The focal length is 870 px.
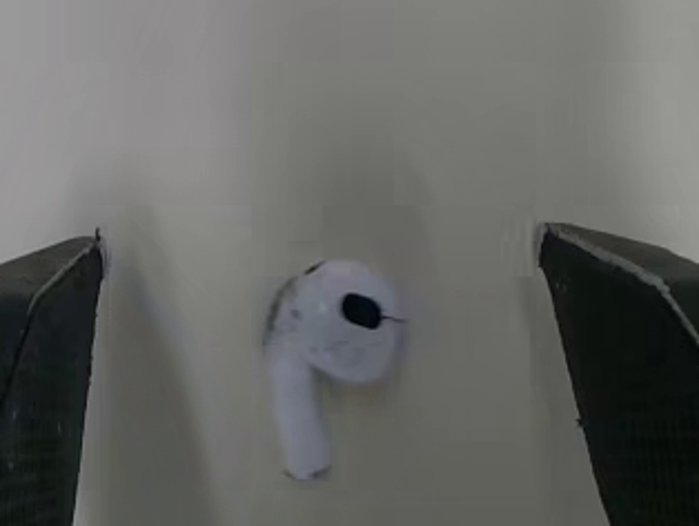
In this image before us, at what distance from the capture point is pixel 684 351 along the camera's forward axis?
7.5 centimetres

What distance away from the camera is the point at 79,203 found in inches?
4.10

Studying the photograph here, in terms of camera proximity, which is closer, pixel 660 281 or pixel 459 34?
pixel 660 281

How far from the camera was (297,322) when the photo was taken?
0.345ft

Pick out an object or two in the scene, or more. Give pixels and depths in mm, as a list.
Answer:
- single white earbud (323, 333): 105 mm

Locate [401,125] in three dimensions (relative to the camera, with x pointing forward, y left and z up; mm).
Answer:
(107, -6, 17)

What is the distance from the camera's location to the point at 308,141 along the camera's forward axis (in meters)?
0.105

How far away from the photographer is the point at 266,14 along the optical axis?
4.03 inches

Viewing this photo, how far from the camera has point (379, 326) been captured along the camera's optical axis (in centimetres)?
10.7

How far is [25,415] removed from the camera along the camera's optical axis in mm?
71

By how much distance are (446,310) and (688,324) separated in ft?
0.128

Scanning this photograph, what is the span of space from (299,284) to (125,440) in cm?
3.0

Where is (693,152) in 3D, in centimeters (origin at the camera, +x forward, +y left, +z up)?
(11.4, -4.3, 1.4)

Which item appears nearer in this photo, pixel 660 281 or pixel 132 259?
pixel 660 281

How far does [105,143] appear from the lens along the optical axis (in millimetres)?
103

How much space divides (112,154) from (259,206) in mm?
19

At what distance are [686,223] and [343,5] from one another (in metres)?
0.052
